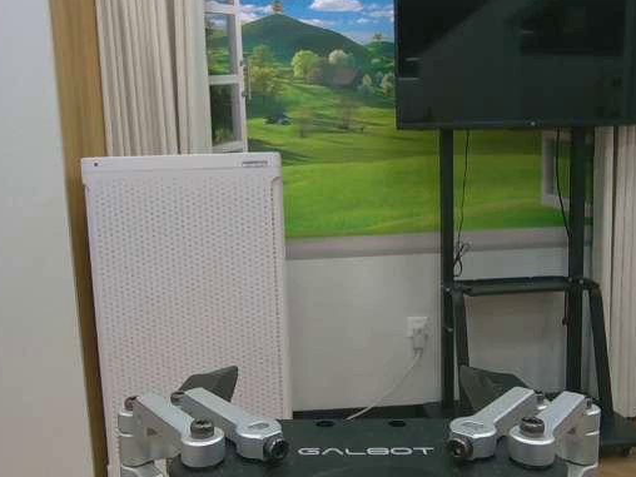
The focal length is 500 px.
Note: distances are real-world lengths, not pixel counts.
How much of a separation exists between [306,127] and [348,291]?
66.6 centimetres

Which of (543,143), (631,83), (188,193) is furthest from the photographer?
(543,143)

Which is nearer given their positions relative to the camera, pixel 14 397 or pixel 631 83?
pixel 14 397

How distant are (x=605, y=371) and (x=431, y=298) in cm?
67.5

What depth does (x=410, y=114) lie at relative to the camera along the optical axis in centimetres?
168.1

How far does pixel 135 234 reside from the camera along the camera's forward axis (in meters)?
1.412

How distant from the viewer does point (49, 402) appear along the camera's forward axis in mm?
1464

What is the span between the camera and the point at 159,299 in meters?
1.429

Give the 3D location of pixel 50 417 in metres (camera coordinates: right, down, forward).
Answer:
(-0.807, 0.540, 1.467)

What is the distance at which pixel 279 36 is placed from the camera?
6.263ft

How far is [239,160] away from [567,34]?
3.961 feet

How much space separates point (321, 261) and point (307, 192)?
10.91 inches

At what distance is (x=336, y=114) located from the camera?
1936 mm

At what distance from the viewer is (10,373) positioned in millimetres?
1453

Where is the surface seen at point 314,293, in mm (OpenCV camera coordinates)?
(-12, 223, 1982)

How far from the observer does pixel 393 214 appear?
1.970 metres

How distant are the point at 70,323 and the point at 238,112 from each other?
971 millimetres

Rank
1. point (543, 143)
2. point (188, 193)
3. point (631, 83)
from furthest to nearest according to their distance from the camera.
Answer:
point (543, 143)
point (631, 83)
point (188, 193)

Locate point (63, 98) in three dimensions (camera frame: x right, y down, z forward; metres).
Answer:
(-0.730, -0.401, 1.440)

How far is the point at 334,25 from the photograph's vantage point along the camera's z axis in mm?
1914

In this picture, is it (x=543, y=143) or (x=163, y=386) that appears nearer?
(x=163, y=386)

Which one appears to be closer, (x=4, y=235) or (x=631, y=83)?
(x=4, y=235)

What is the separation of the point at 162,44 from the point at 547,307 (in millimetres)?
1794
